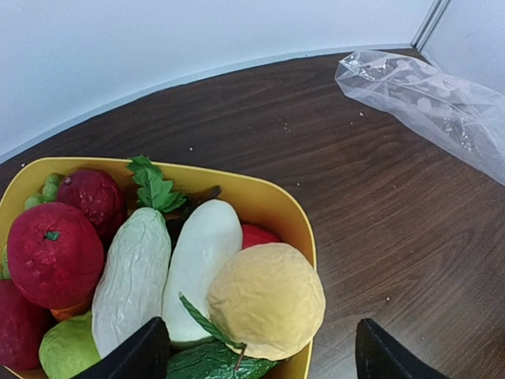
To grab the red fruit seen at (55, 249), should the gripper move toward the right or left side of the image?
=> Left.
If the food seen at (267, 303) drifted to the right in the image, would it gain clearance from the red fruit seen at (55, 249)?
=> Yes.
